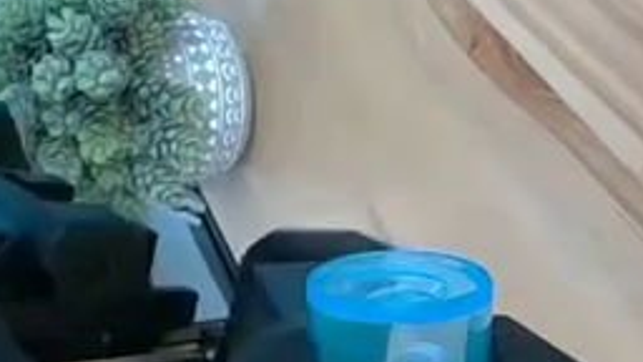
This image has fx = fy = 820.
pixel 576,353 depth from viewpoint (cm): 26.4
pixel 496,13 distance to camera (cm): 28.6
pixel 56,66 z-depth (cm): 35.9
